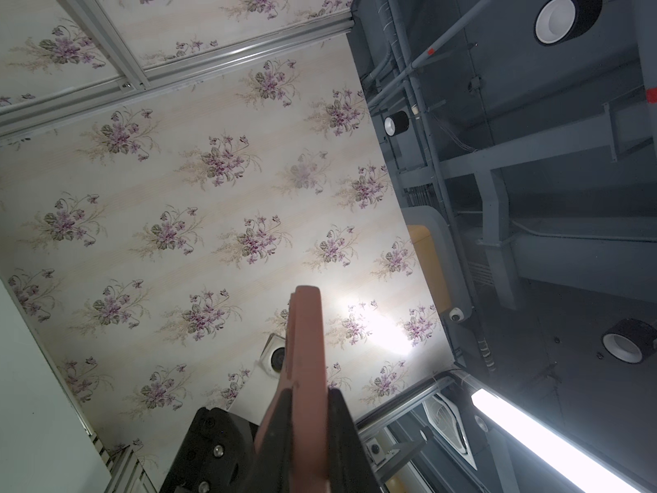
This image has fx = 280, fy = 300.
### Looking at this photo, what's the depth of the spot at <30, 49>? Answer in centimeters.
~43.6 cm.

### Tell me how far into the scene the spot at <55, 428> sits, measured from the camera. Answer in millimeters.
~497 mm.

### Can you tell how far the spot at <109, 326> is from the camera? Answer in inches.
~25.4 in.

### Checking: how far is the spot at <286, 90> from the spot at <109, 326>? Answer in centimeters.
~72.0 cm.

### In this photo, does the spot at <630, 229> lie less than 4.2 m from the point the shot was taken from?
Yes.

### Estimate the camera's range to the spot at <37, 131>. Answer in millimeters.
~564 mm.

